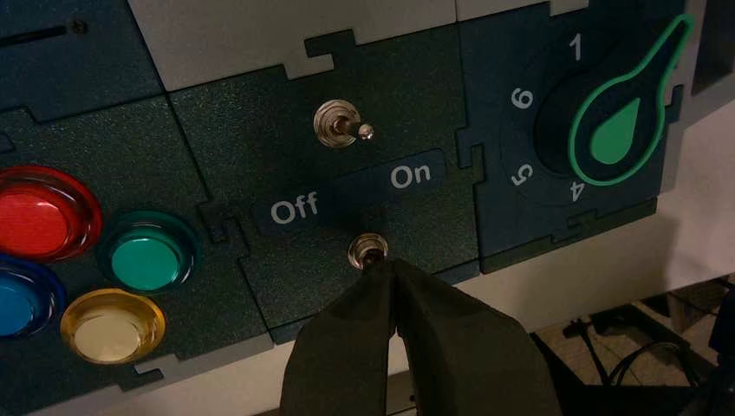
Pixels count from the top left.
(1) What distance separates the point at [300, 139] from the camera?
Solution: 13.2 centimetres
(2) Depth ordering question: the point at [329, 284] in front of the point at [396, 81] relative to the camera?
Solution: no
(3) Who is nearer to the camera, the point at [78, 390] or the point at [115, 125]?
Solution: the point at [115, 125]
(4) Find the distance between the point at [80, 360] and the camera.
Solution: 14.1 centimetres
(5) what is distance of the point at [366, 179] to the camera
Solution: 14.4 centimetres
(6) Now find how far the point at [80, 360] is from the point at [366, 179].
Solution: 12.9 centimetres
(7) The point at [300, 139] and the point at [329, 284]: distance?
Solution: 6.2 centimetres
